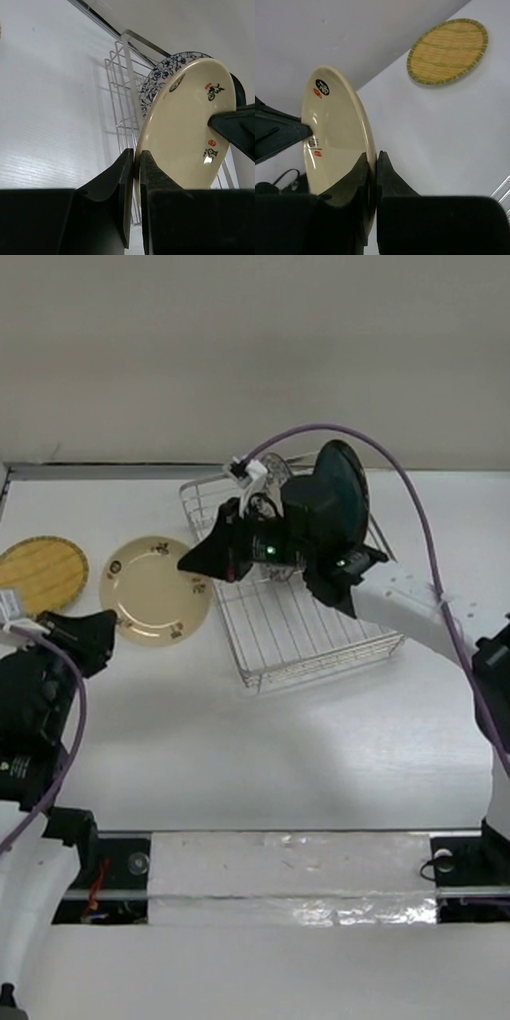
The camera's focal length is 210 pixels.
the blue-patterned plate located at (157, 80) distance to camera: 52 centimeters
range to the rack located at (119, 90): 52 centimeters
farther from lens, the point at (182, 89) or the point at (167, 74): the point at (167, 74)
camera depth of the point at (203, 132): 22 centimeters
